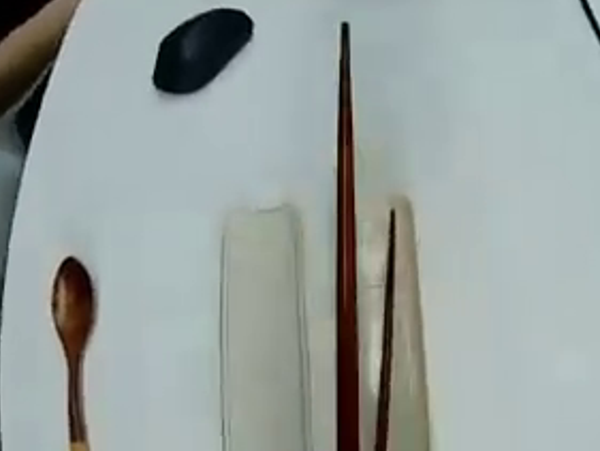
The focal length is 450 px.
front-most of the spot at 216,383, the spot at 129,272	the spot at 216,383
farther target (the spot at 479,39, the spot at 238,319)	the spot at 479,39
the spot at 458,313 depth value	10.4 in
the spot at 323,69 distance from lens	14.1 in
